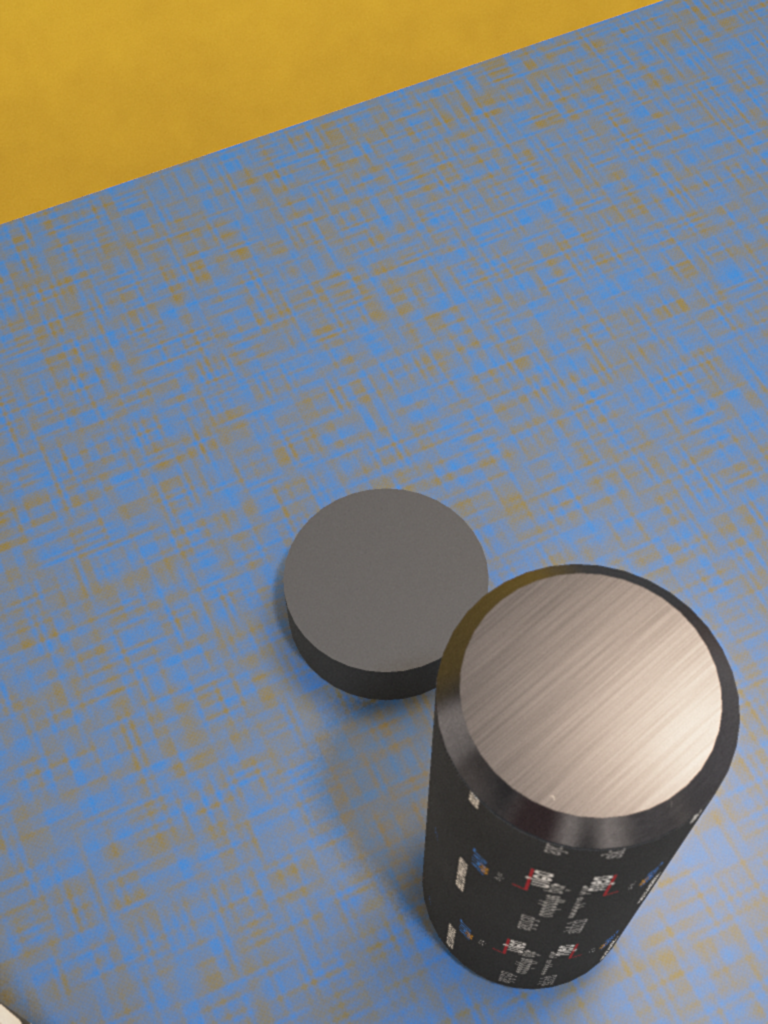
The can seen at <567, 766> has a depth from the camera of 0.226 m.
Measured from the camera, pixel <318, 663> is 0.369 m away.
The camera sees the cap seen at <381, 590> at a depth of 0.368 m.
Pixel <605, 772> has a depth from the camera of 0.225 m.
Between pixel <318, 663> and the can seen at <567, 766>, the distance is 0.152 m.
